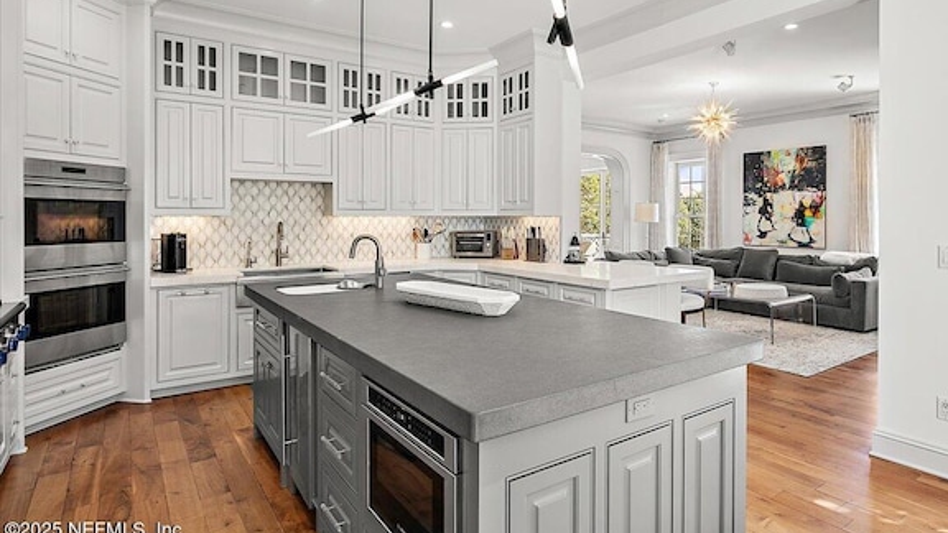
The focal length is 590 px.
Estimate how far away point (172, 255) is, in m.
4.408
